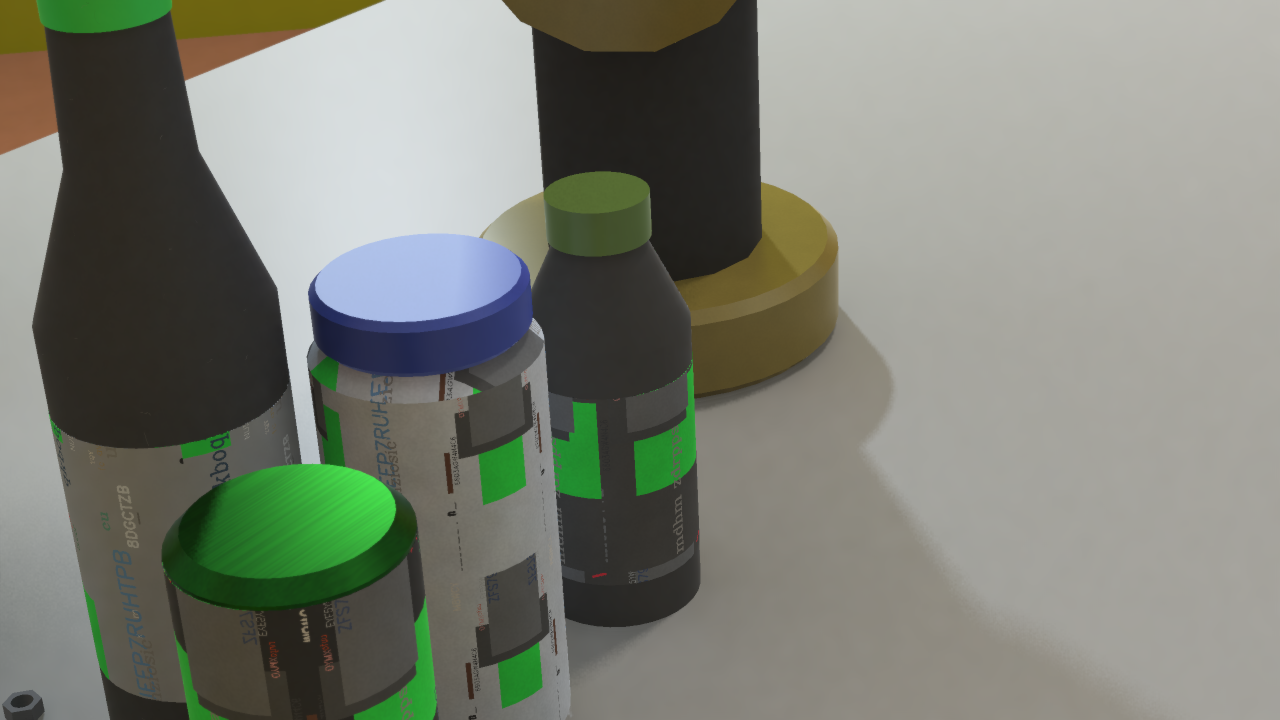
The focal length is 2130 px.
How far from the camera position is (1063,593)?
64.0cm

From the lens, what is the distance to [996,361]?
0.77m

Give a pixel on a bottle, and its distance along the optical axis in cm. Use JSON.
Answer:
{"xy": [618, 405], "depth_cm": 60.0}

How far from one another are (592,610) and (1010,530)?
139mm

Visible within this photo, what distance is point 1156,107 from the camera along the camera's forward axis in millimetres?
990

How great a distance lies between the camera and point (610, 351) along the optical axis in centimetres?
59.3

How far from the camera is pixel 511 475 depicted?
0.54 meters

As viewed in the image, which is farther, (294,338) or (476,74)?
(476,74)

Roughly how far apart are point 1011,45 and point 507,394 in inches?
24.21

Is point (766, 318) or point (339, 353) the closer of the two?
point (339, 353)

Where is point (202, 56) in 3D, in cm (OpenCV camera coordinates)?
(-63.5, -44.0, 308.2)

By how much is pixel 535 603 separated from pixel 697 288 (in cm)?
22.6

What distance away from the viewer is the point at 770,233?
0.80 metres

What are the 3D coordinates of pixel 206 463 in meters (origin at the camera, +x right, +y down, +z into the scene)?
(-0.105, 0.025, 0.515)

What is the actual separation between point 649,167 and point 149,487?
278mm

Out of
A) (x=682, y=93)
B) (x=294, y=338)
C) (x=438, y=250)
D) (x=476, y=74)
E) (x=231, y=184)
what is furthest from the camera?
(x=476, y=74)

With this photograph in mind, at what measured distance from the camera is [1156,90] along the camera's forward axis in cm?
100.9

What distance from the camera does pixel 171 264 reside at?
1.635ft
